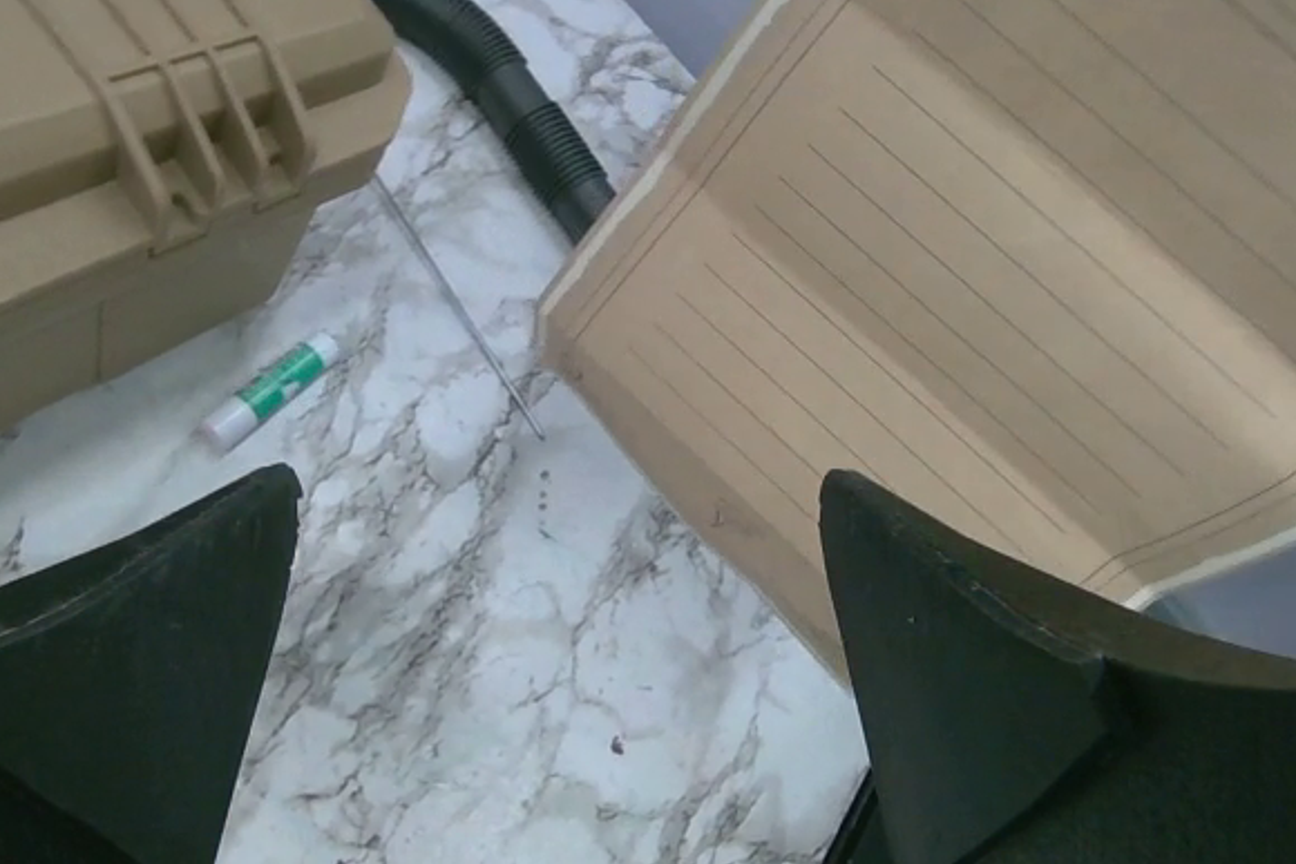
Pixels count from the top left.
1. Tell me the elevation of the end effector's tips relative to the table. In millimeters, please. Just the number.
323
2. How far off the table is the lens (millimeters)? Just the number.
452
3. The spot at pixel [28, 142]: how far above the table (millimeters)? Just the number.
215
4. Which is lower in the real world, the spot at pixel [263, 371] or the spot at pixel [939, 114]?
spot at pixel [263, 371]
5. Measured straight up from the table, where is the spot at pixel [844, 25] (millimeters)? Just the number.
350
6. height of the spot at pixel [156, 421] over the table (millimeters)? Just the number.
0
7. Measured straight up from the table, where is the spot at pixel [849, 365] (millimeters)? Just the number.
290
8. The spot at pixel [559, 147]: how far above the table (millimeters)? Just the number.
40
